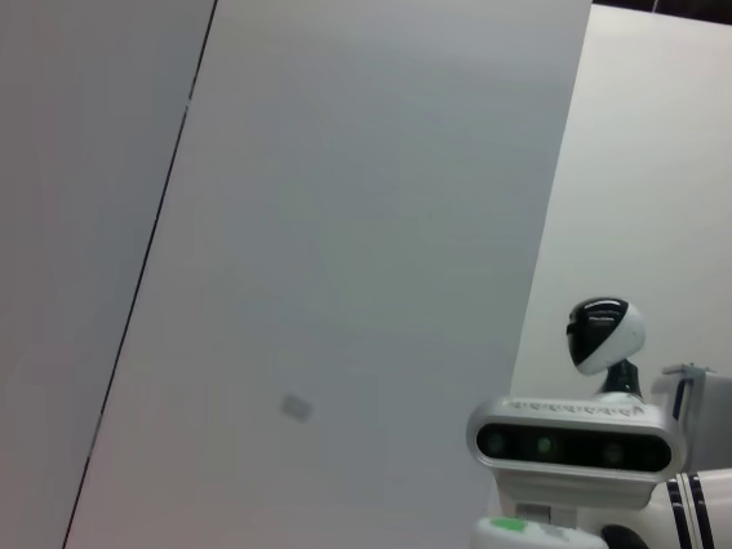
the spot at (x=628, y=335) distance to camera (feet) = 7
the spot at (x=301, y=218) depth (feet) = 3
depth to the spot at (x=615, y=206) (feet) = 8
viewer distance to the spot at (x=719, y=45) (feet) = 9
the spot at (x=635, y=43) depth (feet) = 9
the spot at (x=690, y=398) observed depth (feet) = 6
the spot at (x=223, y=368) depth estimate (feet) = 3
